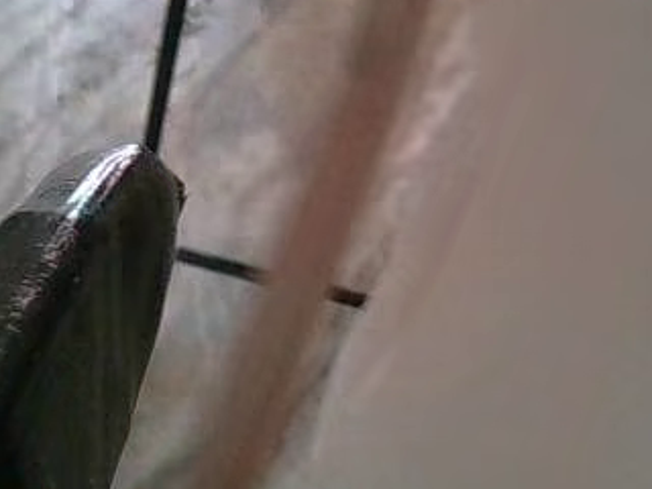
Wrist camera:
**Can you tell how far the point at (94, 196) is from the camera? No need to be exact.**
8 cm

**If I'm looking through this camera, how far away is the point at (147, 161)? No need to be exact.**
9 cm

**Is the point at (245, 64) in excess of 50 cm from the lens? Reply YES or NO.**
YES

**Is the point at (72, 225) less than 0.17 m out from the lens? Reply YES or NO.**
YES

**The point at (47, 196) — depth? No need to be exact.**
8 cm

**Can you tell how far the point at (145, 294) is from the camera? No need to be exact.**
9 cm

